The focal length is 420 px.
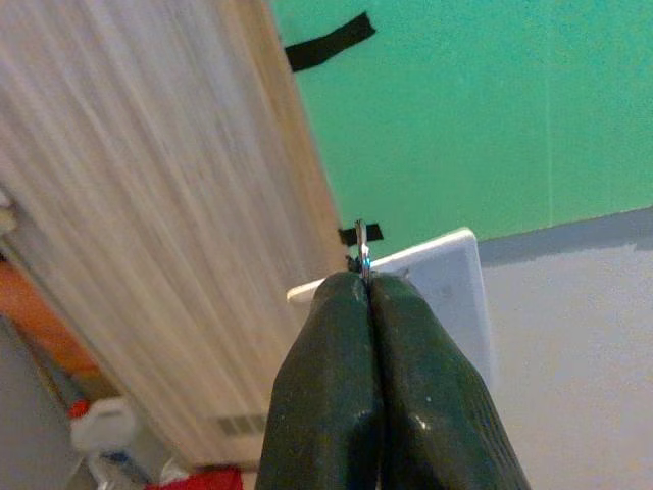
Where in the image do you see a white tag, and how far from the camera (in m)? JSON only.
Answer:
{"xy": [442, 274], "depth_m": 0.118}

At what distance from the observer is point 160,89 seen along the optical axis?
51.3 centimetres

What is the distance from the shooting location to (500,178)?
343 mm

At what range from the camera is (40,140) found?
57.8cm

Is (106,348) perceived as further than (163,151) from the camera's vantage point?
Yes

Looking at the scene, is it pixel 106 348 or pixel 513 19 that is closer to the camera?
pixel 513 19

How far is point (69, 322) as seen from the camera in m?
0.79

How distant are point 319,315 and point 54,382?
1.14 meters

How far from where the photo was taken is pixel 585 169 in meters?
0.33

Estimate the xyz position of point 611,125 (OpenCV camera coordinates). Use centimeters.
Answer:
(21.1, -8.9, 31.0)

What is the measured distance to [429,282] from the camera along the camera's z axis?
0.12 meters

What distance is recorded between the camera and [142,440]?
3.153 ft

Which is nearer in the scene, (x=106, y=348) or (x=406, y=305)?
(x=406, y=305)

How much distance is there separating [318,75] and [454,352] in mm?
294

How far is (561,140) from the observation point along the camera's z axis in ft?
1.05

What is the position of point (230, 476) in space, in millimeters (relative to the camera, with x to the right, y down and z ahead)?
(-222, 517, 922)

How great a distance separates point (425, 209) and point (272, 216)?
272mm

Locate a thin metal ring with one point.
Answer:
(360, 243)

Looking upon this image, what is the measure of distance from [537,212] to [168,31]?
441mm
